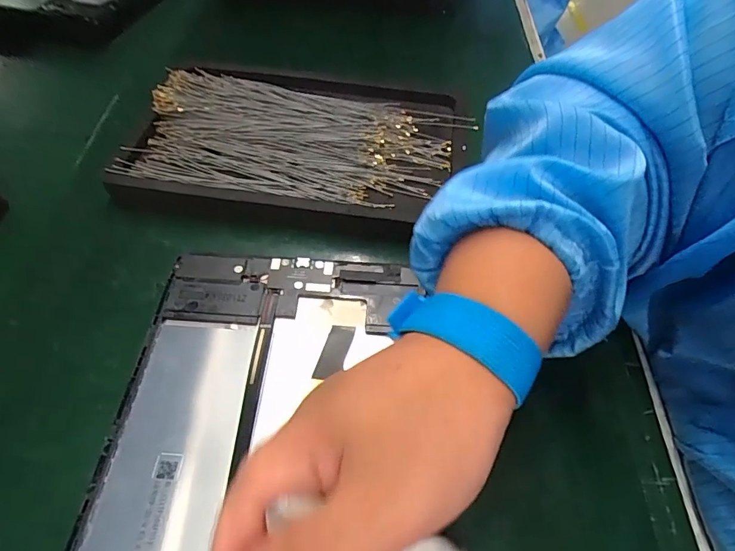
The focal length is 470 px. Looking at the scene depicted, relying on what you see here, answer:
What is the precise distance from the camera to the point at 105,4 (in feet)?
1.60

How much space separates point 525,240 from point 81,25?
0.51 metres

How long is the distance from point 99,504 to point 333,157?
24.9 centimetres

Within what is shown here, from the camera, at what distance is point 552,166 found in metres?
0.18

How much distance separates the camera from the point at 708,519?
0.21 m

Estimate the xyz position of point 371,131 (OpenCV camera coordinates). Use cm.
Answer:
(0.3, -10.8, 35.1)

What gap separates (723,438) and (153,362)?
272mm

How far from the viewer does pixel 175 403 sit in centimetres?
22.5

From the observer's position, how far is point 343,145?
13.61 inches

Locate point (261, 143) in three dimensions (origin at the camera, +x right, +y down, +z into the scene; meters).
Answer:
(-0.080, -0.099, 0.350)

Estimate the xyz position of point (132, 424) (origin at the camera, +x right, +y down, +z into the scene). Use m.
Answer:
(-0.110, 0.070, 0.219)

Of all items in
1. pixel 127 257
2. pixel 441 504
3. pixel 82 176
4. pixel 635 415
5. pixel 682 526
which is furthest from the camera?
pixel 82 176

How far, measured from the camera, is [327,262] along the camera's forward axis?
0.890 ft

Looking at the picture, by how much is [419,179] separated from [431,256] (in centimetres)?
13.2

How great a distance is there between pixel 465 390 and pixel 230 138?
0.927ft

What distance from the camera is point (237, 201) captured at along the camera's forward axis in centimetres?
31.4

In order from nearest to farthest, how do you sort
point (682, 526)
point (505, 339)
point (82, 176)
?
1. point (505, 339)
2. point (682, 526)
3. point (82, 176)

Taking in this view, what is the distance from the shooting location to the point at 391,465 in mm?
139

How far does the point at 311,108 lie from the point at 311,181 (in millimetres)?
72

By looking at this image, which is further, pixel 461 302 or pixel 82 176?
pixel 82 176

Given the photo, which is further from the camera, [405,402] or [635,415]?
[635,415]

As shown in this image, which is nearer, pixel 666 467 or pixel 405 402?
pixel 405 402

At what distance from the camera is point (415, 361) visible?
0.16 meters
